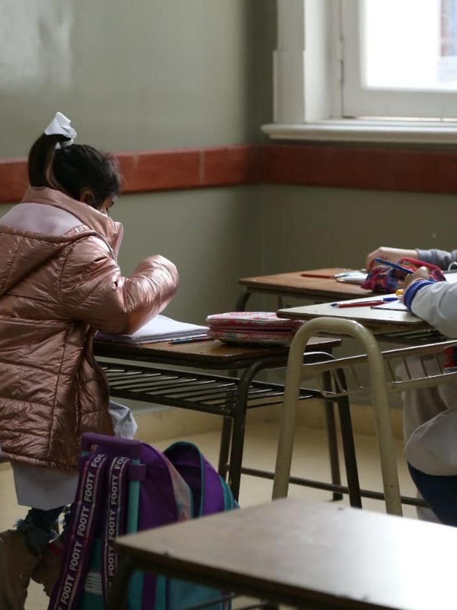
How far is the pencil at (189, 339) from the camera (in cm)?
477.9
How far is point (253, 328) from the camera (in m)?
4.65
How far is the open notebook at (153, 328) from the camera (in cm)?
486.3
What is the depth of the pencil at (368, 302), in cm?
483.4
